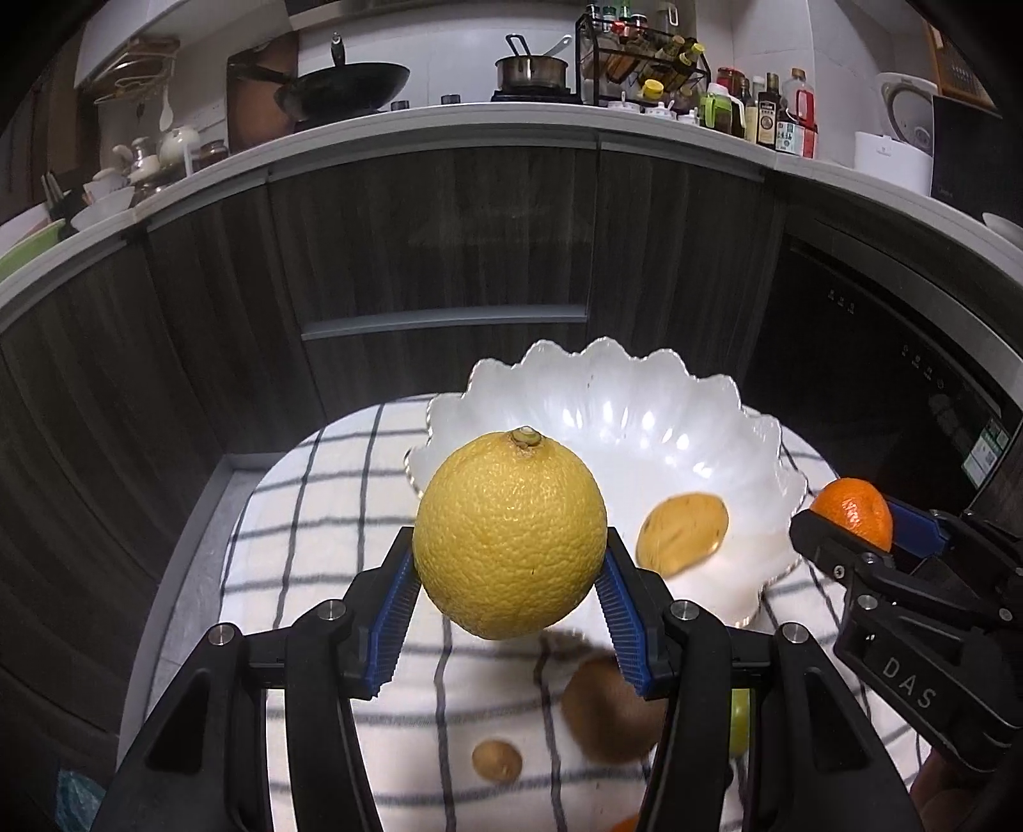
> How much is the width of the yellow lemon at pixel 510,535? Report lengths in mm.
47 millimetres
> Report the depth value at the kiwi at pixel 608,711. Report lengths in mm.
151 millimetres
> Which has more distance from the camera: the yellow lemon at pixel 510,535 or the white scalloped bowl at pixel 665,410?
The white scalloped bowl
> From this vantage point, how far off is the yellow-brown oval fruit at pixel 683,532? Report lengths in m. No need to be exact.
0.24 metres
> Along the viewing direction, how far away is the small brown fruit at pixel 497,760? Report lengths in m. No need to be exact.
0.15 metres
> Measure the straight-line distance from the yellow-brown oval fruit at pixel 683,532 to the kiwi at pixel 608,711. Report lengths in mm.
129 millimetres
